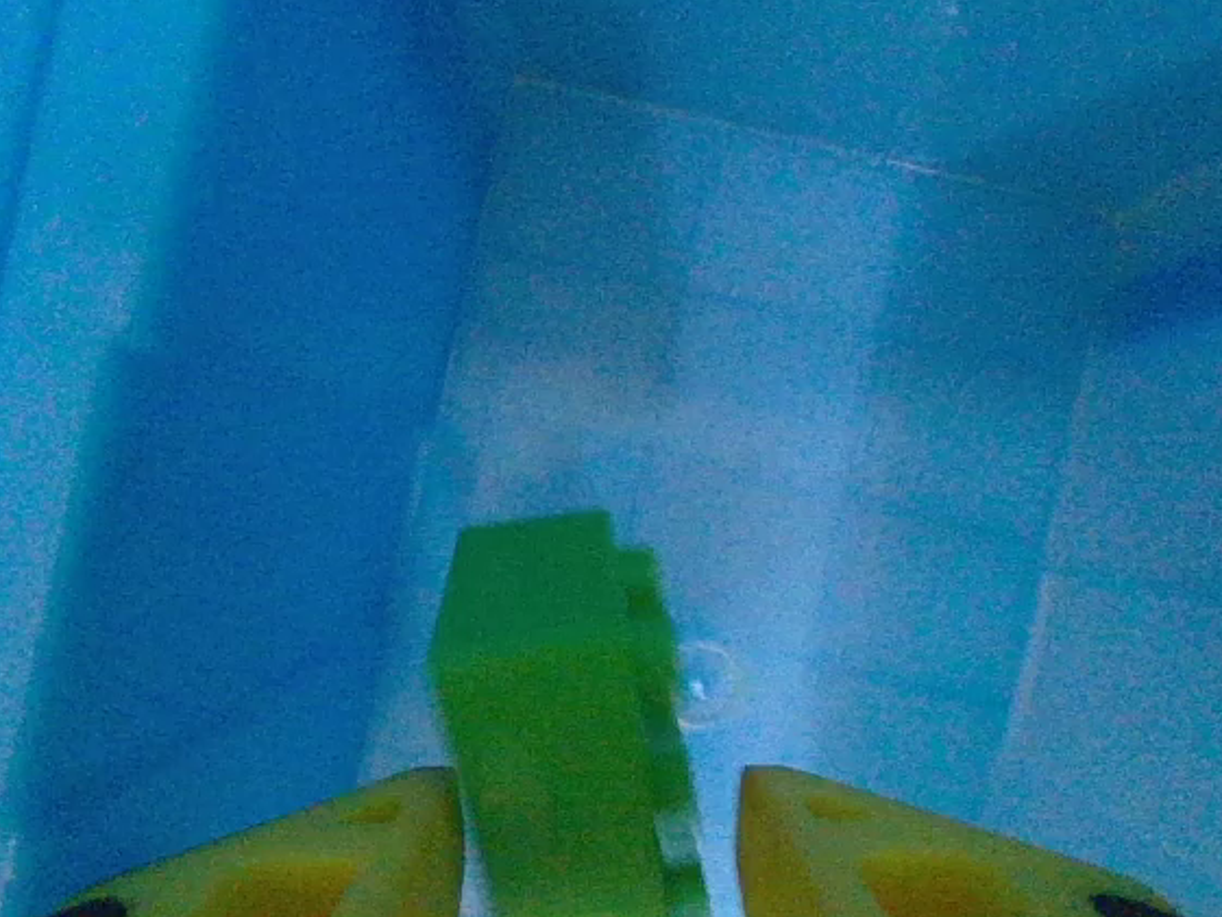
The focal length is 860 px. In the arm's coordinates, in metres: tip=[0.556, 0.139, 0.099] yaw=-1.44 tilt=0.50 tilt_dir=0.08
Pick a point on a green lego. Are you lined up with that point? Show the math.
Green lego: pixel (552, 767)
Going straight down, the gripper lands at: (599, 809)
Gap right in the image ≈ -0.004 m
Gap up in the image ≈ 0.010 m
Image right, in the arm's axes = (cos(yaw), sin(yaw)) = (cos(-1.44), sin(-1.44)) = (0.130, -0.991)
Image up, in the arm's axes = (-sin(yaw), cos(yaw)) = (0.991, 0.130)
Move = gap right · image right + gap up · image up = -0.004 · (0.130, -0.991) + 0.010 · (0.991, 0.130) = (0.009, 0.005) m
Goal = tip + move = (0.556, 0.139) + (0.009, 0.005) = (0.565, 0.144) m
Distance to move = √(0.009² + 0.005²) = 0.010 m
Lined up (within 0.02 m)? 0.010 < 0.02, so yes
